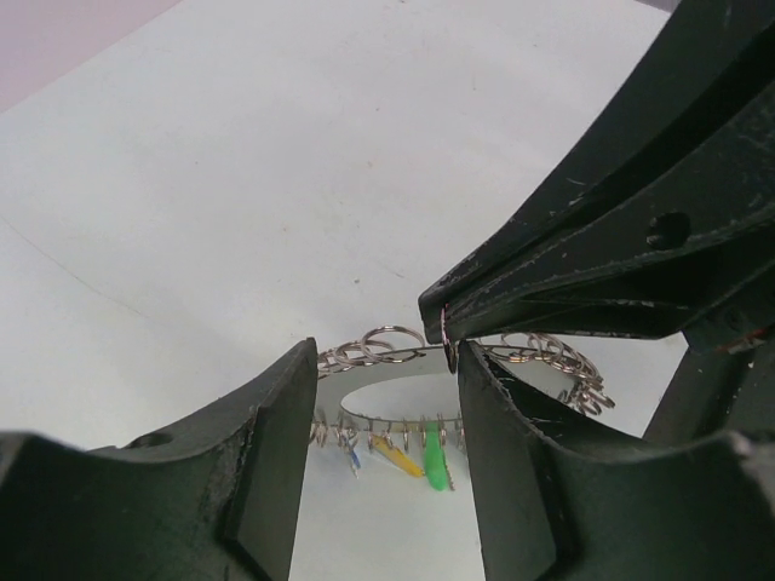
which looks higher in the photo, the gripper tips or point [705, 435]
the gripper tips
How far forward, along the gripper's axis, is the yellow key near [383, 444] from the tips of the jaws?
4.9 centimeters
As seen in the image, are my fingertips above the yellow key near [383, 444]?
yes
